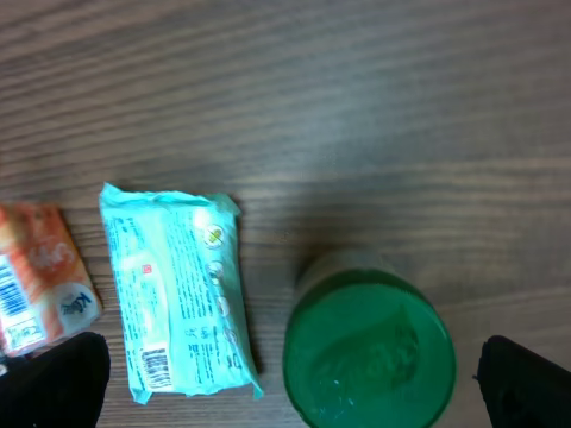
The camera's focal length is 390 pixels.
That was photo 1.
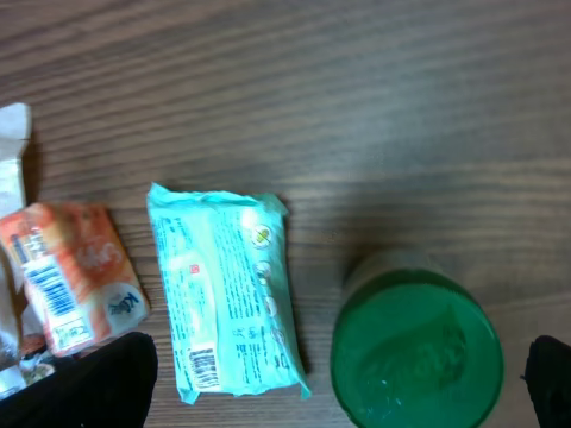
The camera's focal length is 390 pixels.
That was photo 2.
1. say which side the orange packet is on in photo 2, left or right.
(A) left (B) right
(A) left
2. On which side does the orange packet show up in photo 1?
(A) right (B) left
(B) left
